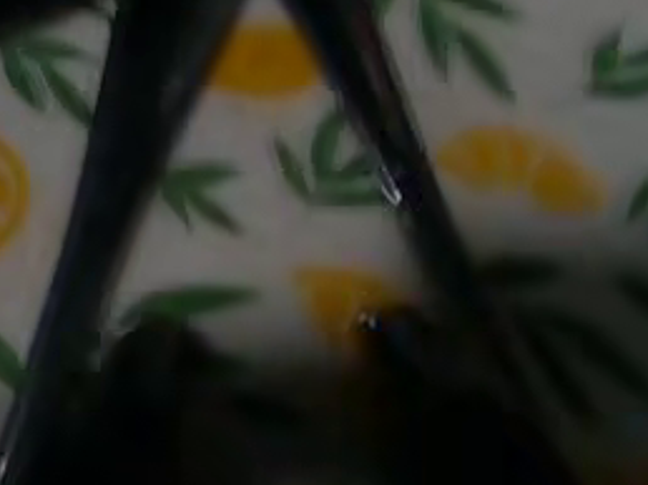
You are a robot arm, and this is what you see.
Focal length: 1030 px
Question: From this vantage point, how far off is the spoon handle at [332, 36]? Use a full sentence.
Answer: In this image, the depth of the spoon handle at [332, 36] is roughly 5.3 inches.

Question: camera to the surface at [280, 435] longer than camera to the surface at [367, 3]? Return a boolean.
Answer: False

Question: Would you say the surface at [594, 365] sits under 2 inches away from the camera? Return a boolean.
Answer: False

